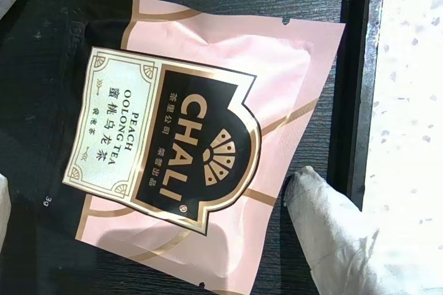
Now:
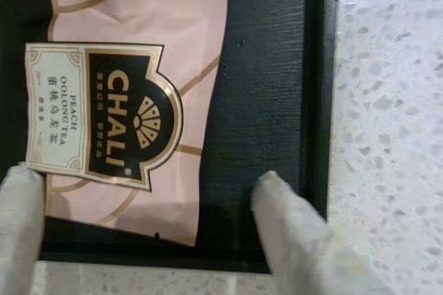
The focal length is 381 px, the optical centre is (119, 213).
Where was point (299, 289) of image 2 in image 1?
on the gripper
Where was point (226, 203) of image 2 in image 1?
out of view
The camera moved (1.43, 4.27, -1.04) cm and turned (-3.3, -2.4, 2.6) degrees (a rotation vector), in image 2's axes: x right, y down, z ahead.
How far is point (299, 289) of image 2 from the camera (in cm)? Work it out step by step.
In image 1: it moves with the camera, so can't triangulate
Estimated depth ≈ 9.3 cm
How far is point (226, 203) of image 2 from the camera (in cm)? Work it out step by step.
In image 1: out of view, so can't triangulate
Estimated depth ≈ 14.8 cm
